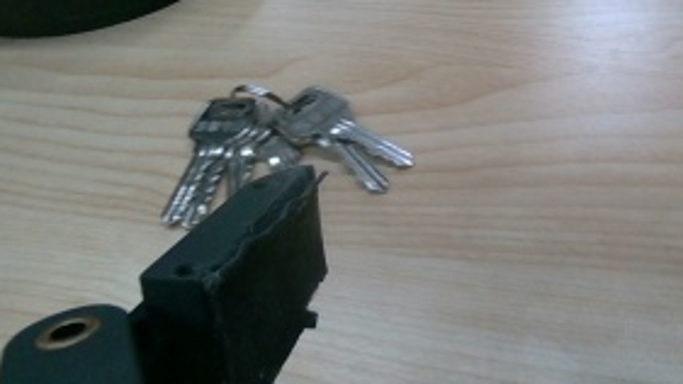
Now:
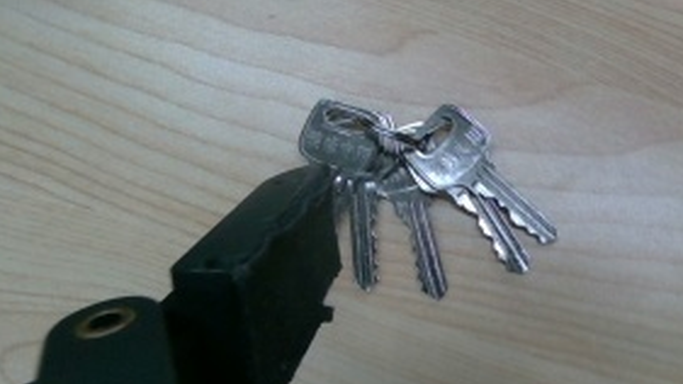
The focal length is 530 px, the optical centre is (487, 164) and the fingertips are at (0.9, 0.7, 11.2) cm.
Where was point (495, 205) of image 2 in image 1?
[355, 146]
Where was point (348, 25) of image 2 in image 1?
[239, 64]
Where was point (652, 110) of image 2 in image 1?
[487, 73]
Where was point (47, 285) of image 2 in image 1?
out of view
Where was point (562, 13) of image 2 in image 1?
[409, 32]
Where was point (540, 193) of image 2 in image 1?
[400, 137]
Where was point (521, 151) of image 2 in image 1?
[381, 114]
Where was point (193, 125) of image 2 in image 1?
[102, 141]
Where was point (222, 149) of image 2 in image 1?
[125, 153]
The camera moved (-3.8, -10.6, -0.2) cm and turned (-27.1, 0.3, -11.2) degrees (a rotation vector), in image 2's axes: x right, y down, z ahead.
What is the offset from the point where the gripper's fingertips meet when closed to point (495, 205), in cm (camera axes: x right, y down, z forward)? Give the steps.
Same point in image 1: (355, 146)
Lens distortion: small
With the camera's turn undone = (355, 146) rotated by (27.1, -0.3, 11.2) degrees = (365, -161)
Disparity in y = -161 − 205 = -366 px
Pixels from centre = -161 − 164 = -325 px
Depth = (focal length × move down − pixels from centre × move ahead) ÷ disparity = (530 × (-10.6) − (-325) × (-0.2)) ÷ (-366) = (-5618 − 65) ÷ (-366) = -5683 ÷ (-366) = 15.5 cm
Right of the camera = (x − centre x) × depth ÷ focal length = (495 − 487) × 15.5 ÷ 530 = 0.2 cm
Down from the camera = (y − centre y) × depth ÷ focal length = (205 − 164) × 15.5 ÷ 530 = 1.2 cm
From the fingertips = (right, down, depth) − fingertips = (0.2, 1.2, 15.5) − (0.9, 0.7, 11.2) = (-0.7, 0.5, 4.3) cm
If I closed now, would that point be between the fingertips? no
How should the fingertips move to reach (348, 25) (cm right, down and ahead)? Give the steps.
Same point in image 1: (239, 64)
Lens distortion: small
With the camera's turn undone = (239, 64) rotated by (27.1, -0.3, 11.2) degrees = (227, -314)
Disparity in y = -314 − 25 = -339 px
Pixels from centre = -314 − 164 = -478 px
Depth = (focal length × move down − pixels from centre × move ahead) ÷ disparity = (530 × (-10.6) − (-478) × (-0.2)) ÷ (-339) = (-5618 − 95.6) ÷ (-339) = -5713.6 ÷ (-339) = 16.9 cm
Right of the camera = (x − centre x) × depth ÷ focal length = (348 − 487) × 16.9 ÷ 530 = -4.4 cm
Down from the camera = (y − centre y) × depth ÷ focal length = (25 − 164) × 16.9 ÷ 530 = -4.4 cm
From the fingertips = (right, down, depth) − fingertips = (-4.4, -4.4, 16.9) − (0.9, 0.7, 11.2) = (-5.3, -5.1, 5.7) cm
If I closed now, would that point be between the fingertips? no
